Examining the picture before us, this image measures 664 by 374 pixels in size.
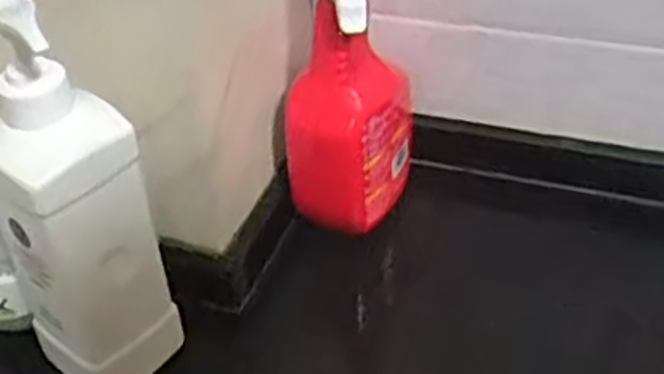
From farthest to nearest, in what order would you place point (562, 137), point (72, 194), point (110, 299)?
point (562, 137) > point (110, 299) > point (72, 194)

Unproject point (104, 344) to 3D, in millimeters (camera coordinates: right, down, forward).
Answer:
(-149, 103, 601)

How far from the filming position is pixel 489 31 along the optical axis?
2.345 ft

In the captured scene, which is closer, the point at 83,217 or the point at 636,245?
the point at 83,217

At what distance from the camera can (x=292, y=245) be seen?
810 millimetres

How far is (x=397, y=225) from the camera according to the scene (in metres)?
0.81

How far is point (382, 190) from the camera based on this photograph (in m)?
0.73

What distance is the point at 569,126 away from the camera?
0.74m

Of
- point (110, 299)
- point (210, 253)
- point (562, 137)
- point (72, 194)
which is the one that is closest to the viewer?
point (72, 194)

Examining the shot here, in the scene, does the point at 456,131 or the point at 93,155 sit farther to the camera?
the point at 456,131

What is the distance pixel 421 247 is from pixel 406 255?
0.01m

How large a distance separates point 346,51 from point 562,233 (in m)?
0.26

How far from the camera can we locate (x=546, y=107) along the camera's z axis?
745 millimetres

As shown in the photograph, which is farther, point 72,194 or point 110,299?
point 110,299

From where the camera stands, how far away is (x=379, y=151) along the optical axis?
0.70 m

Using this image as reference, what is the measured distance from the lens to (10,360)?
0.65 metres

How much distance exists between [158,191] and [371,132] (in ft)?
0.53

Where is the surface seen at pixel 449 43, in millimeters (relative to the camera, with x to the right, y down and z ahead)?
(92, -113, 730)

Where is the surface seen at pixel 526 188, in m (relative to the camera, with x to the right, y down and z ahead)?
(0.161, 0.001, 0.773)

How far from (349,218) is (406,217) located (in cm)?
8.7

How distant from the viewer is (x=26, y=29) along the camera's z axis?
0.47 meters

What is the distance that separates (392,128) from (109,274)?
0.801 feet

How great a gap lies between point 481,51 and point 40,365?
40.7 centimetres
